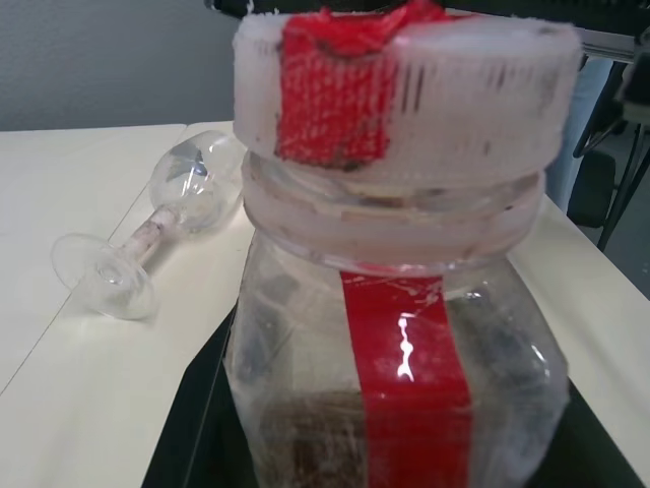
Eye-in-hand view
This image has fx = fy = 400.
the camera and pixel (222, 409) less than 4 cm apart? no
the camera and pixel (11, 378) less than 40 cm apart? yes
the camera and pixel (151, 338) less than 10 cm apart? no
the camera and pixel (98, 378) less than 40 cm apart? yes
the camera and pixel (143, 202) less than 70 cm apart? yes
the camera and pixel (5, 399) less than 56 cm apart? yes
